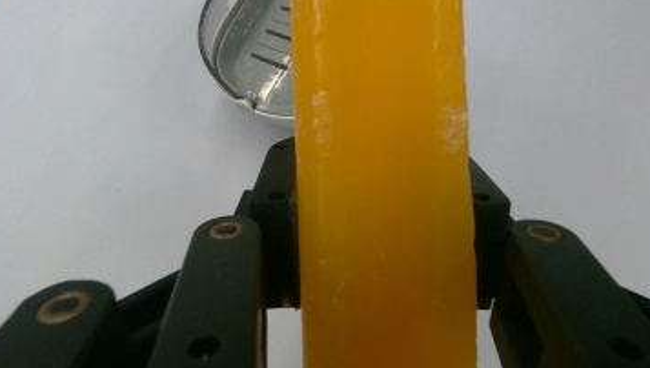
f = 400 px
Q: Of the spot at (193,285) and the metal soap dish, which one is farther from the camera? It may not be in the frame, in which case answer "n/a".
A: I'd go with the metal soap dish.
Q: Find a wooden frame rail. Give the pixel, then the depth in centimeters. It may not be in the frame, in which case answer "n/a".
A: n/a
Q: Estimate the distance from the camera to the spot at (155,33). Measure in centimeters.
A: Roughly 26 centimeters from the viewpoint.
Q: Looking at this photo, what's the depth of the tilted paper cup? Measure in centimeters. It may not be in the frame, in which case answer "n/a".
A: n/a
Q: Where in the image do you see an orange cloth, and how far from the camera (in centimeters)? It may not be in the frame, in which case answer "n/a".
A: n/a
